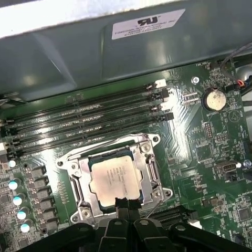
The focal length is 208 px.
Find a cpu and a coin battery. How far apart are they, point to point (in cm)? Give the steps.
Cpu: pixel (113, 178), depth ≈ 19.6 cm
Coin battery: pixel (214, 98), depth ≈ 20.3 cm
Offset across the image ≈ 12.6 cm
Depth offset = 20.3 − 19.6 = 0.7 cm
Distance = √(offset across the image² + depth offset²) = √(12.6² + 0.7²) = 12.6 cm
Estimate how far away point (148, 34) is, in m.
0.102
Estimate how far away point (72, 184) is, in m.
0.198
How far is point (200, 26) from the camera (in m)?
0.107
